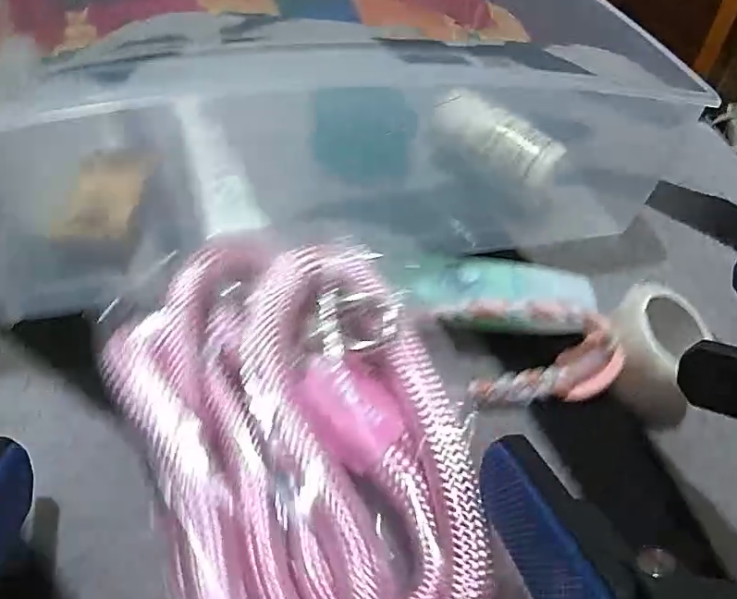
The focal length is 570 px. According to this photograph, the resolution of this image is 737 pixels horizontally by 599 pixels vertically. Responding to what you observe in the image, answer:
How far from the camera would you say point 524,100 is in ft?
0.47

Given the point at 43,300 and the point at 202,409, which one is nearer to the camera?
the point at 202,409

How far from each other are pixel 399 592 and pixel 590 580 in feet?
0.15

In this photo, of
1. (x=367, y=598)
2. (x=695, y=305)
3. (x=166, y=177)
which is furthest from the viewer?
(x=695, y=305)

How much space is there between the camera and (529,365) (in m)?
0.17

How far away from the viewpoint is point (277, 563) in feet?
0.34

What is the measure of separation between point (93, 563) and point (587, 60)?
264mm

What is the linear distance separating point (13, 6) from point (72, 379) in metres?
0.17

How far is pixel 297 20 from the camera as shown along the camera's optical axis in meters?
0.26

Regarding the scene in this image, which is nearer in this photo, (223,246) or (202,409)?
(202,409)

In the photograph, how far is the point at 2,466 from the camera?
82 millimetres

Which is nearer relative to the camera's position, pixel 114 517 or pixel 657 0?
pixel 114 517

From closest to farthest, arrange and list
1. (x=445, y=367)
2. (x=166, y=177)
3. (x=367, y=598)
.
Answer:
(x=367, y=598) < (x=166, y=177) < (x=445, y=367)

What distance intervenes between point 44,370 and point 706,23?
2.34m

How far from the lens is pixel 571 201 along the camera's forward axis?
7.59 inches

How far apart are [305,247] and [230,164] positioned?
30 mm

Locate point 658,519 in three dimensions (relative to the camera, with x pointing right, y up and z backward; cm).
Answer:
(9.1, -6.5, -14.7)

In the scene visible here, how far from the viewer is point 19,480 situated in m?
0.09

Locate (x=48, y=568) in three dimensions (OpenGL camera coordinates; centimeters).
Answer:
(-7.1, -6.5, -10.6)

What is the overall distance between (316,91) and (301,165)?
22 millimetres

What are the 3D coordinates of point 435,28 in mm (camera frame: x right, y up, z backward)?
(42, 148, -288)

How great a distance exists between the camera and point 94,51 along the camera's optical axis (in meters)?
0.22

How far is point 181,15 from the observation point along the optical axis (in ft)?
0.75
